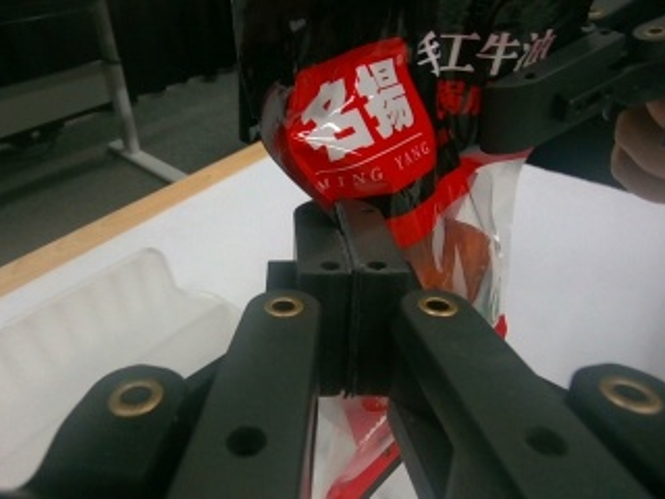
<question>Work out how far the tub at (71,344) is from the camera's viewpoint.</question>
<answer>approx. 0.226 m</answer>
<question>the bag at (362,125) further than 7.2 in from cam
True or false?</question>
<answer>false</answer>
